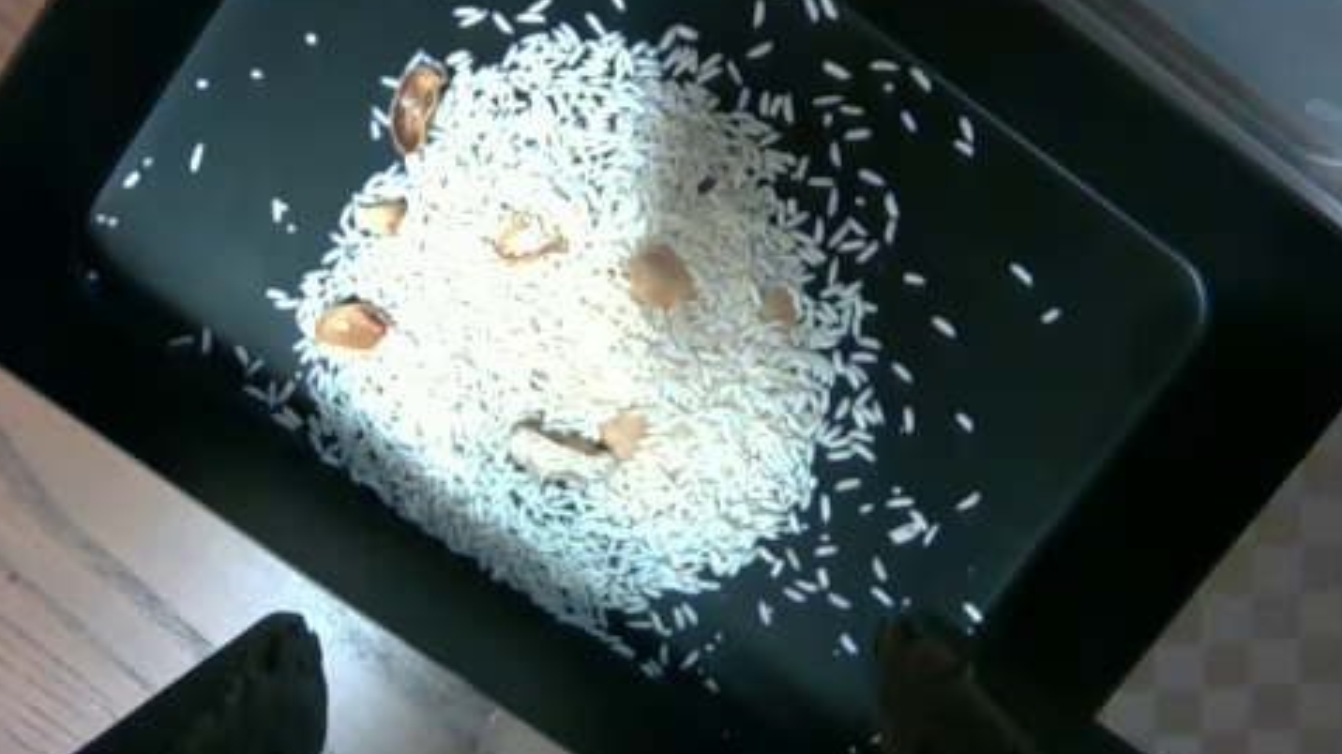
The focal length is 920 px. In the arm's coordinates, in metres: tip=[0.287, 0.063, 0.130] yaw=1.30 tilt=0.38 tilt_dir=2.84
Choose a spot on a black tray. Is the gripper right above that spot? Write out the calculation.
Black tray: at (1152, 406)
Going straight down, the gripper lands at: (581, 427)
Offset right in the image ≈ 0.146 m
Offset up in the image ≈ 0.007 m
Image right, in the arm's axes = (cos(yaw), sin(yaw)) = (cos(1.30), sin(1.30)) = (0.267, 0.964)
Image up, in the arm's axes = (-sin(yaw), cos(yaw)) = (-0.964, 0.267)
Move = offset right × image right + offset up × image up = 0.146 × (0.267, 0.964) + 0.007 × (-0.964, 0.267) = (0.032, 0.143) m
New position = tip + move = (0.287, 0.063) + (0.032, 0.143) = (0.319, 0.206) m
Length of the move = √(0.032² + 0.143²) = 0.147 m
Lined up (within 0.02 m)? 0.147 ≥ 0.02, so no
